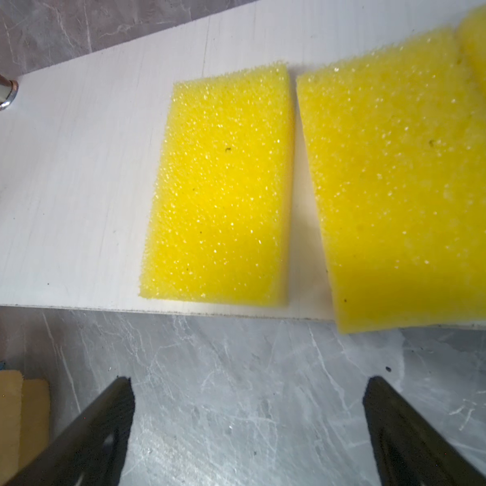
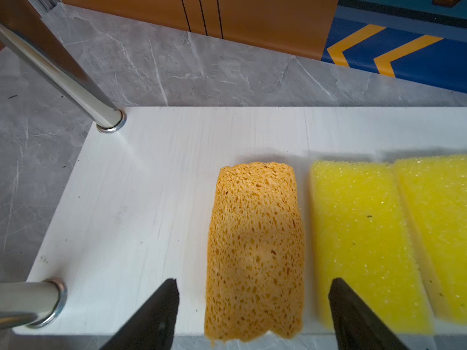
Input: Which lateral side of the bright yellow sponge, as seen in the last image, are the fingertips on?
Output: Left
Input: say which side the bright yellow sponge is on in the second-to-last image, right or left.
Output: Right
